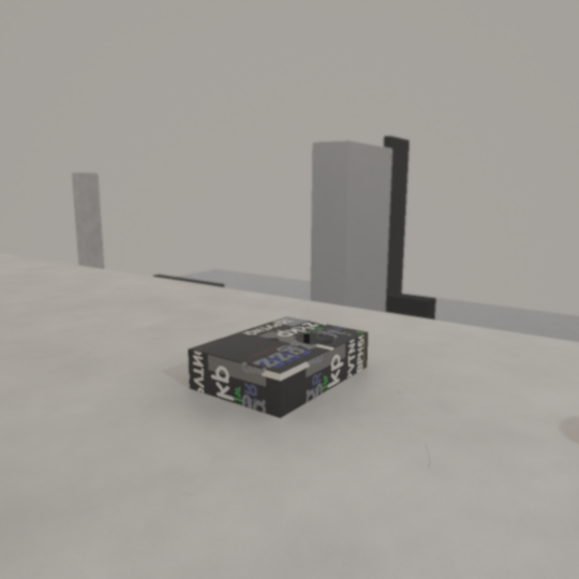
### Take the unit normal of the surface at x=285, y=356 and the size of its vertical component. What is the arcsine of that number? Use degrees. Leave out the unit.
90

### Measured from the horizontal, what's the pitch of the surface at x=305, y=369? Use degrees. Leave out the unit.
89

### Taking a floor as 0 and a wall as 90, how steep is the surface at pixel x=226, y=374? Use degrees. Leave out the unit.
90

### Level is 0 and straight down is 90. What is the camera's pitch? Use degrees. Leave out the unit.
11

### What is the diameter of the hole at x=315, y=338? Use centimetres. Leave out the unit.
2.4

